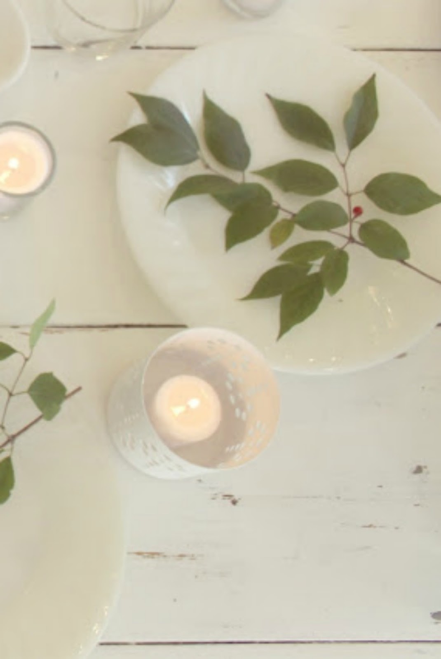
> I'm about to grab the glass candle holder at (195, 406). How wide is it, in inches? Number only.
3.0
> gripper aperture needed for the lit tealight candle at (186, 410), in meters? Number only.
0.038
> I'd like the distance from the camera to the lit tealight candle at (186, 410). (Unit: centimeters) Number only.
82.4
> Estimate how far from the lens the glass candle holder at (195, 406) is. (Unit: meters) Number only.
0.825
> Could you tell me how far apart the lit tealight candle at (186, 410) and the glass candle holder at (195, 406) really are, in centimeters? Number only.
0.6
